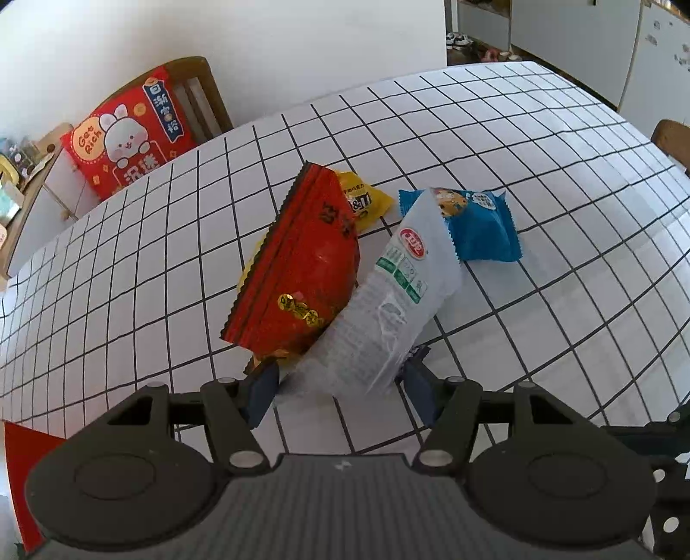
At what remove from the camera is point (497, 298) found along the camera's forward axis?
0.196m

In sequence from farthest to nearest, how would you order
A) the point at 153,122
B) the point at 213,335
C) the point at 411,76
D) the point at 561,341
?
the point at 153,122 → the point at 411,76 → the point at 213,335 → the point at 561,341

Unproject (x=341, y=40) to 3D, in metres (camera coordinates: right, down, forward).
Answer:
(0.001, -0.768, 0.793)

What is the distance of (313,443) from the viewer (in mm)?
173

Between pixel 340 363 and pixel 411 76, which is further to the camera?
pixel 411 76

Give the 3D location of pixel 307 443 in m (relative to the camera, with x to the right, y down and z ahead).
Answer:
(-0.020, 0.092, 0.174)

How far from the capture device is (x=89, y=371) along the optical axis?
0.224 meters

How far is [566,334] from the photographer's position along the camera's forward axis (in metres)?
0.173

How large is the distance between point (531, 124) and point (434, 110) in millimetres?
112

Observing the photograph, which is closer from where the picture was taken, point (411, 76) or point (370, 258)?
point (370, 258)

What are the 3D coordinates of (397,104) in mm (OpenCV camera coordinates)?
(65, -210, 326)

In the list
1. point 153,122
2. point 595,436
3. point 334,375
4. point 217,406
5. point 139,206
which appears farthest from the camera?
point 153,122

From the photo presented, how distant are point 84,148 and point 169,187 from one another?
622mm

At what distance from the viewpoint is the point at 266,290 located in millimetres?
132

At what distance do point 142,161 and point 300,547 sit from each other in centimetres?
93.2

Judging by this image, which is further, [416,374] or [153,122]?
[153,122]

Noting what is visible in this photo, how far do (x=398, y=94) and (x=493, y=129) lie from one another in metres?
0.127

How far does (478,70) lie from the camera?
35.4 centimetres

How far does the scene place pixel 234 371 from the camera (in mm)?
204

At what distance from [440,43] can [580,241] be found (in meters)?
1.101

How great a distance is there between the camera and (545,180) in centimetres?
23.8

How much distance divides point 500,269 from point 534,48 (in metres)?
2.372

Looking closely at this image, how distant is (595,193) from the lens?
0.222 m
